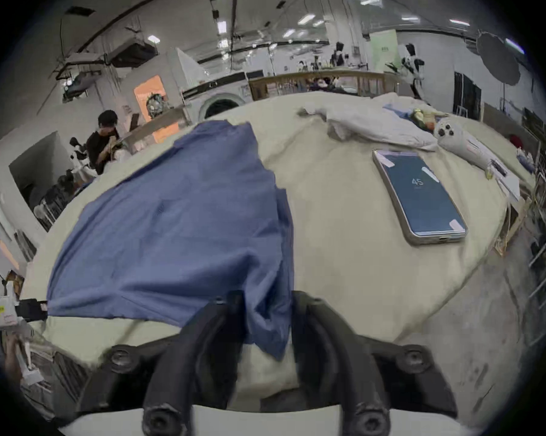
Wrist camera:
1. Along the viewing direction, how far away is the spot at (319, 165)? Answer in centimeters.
I'd say 21.7 centimeters.
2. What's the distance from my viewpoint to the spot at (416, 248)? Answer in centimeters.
Approximately 11.0 centimeters.
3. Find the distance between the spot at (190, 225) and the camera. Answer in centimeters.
15.3 centimeters from the camera.
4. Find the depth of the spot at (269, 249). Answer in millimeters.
The camera is 116 millimeters from the spot at (269, 249).
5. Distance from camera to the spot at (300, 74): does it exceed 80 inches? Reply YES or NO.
NO
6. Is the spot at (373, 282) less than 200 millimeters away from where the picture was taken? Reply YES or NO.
YES
